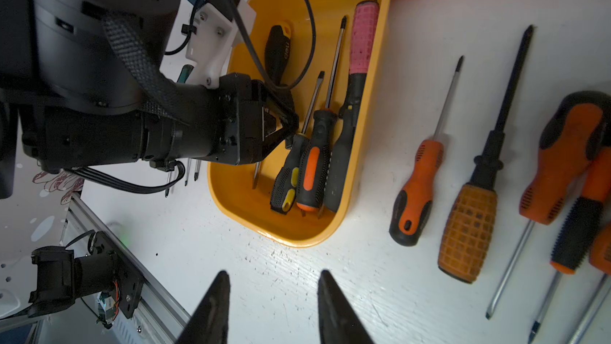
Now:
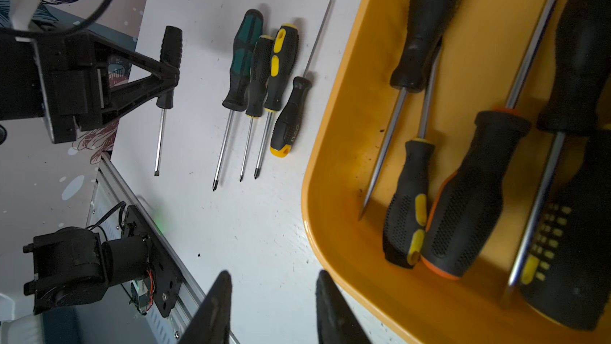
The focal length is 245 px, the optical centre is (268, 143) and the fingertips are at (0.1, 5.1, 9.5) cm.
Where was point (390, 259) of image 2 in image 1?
[273, 208]
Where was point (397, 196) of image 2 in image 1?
[283, 168]
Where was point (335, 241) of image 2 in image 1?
[236, 202]
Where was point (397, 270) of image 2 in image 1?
[278, 214]
